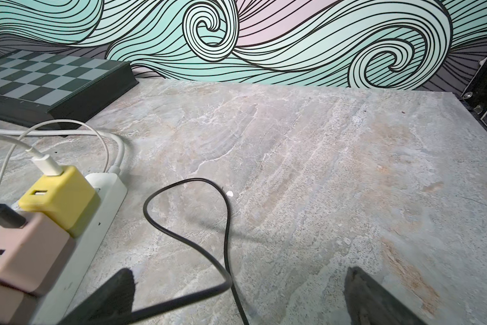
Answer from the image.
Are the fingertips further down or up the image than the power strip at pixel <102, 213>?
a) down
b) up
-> a)
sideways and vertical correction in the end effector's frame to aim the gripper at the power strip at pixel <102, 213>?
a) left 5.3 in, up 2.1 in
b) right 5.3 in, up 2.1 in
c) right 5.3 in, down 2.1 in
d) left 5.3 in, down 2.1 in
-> d)
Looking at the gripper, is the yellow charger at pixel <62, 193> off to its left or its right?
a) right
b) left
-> b)
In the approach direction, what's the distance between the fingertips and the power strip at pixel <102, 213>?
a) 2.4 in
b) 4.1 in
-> b)
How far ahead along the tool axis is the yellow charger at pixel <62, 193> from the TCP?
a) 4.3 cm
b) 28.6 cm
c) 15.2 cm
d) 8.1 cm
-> d)
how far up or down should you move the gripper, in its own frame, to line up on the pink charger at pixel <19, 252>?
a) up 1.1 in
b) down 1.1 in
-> b)
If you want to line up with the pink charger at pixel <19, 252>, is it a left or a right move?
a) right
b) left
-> b)
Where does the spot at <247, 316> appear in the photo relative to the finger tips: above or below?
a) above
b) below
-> b)
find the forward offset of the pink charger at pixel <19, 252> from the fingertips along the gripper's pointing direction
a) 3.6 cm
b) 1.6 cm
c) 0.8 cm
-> a)
